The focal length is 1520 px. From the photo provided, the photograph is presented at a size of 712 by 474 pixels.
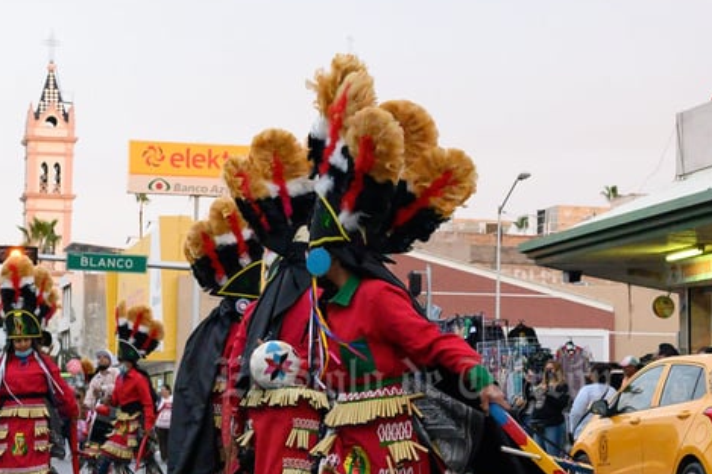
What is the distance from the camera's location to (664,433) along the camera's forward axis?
14.5 m

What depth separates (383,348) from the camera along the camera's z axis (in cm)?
624

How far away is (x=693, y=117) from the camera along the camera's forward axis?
2539 centimetres

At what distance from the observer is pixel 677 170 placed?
25782mm

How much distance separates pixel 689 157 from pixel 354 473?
66.9 ft

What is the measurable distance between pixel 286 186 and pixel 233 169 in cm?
70

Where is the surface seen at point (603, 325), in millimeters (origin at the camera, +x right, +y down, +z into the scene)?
(9582, 3445, 59084)

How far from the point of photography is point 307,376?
267 inches

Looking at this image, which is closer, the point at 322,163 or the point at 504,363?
the point at 322,163

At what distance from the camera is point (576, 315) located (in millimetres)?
59005

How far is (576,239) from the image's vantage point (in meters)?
24.0

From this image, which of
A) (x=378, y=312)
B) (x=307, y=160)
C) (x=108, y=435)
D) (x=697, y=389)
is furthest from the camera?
(x=108, y=435)

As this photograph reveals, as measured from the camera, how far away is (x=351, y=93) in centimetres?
668

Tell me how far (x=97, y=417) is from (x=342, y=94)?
14254 mm

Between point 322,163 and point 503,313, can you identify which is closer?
point 322,163

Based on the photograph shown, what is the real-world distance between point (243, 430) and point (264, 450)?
1.18m

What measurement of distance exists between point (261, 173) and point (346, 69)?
2.75 ft

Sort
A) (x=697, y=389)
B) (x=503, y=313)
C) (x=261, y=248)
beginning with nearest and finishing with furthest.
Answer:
(x=261, y=248) → (x=697, y=389) → (x=503, y=313)

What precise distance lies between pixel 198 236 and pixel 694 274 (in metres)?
15.9

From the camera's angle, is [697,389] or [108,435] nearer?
[697,389]

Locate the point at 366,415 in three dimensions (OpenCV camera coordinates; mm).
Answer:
(42, 711, 6043)

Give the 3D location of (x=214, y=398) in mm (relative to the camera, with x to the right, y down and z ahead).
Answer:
(-933, 1068, 9997)

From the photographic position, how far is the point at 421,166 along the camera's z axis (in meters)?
6.59
